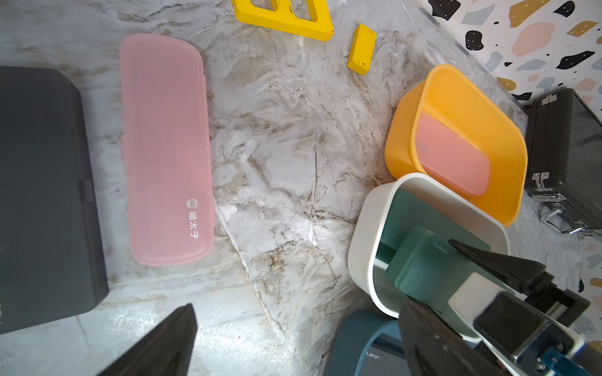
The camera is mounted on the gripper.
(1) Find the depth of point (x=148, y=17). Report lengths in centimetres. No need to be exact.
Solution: Estimated at 23 cm.
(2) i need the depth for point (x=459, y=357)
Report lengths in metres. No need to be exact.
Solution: I'd estimate 0.06 m.
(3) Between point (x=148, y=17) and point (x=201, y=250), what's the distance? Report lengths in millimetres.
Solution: Around 240 mm.
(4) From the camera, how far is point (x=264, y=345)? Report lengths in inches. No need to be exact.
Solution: Approximately 10 in.
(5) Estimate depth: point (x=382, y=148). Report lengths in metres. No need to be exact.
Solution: The depth is 0.33 m.
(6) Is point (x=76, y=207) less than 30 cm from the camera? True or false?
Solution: True.
